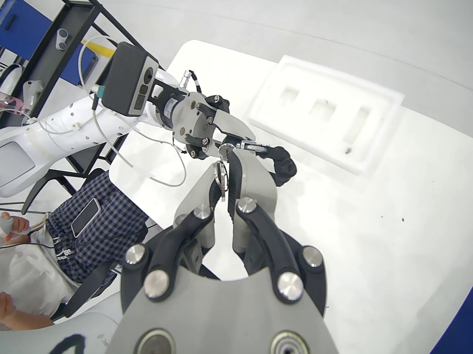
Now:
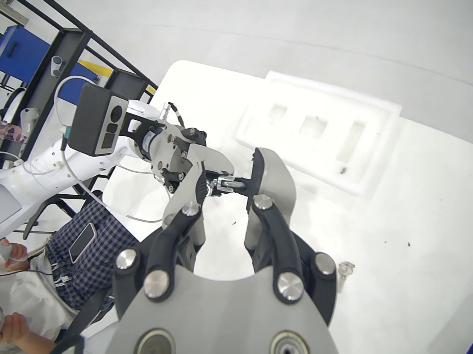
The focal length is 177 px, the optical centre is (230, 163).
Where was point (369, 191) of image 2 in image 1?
[369, 171]
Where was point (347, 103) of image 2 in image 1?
[355, 90]
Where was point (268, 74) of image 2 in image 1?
[282, 58]
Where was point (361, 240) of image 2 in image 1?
[360, 214]
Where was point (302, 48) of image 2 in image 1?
[308, 40]
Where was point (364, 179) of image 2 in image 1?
[367, 159]
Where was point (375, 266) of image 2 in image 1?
[371, 238]
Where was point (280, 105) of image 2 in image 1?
[292, 88]
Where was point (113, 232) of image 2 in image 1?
[118, 208]
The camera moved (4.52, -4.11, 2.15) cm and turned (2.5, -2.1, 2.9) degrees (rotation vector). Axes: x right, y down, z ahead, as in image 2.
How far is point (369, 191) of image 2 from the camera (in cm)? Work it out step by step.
Same point in image 1: (369, 171)
Lens distortion: too large to triangulate
Depth ≈ 36.4 cm
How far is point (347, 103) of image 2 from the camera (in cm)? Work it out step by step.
Same point in image 1: (355, 90)
Lens distortion: too large to triangulate
Depth ≈ 38.2 cm
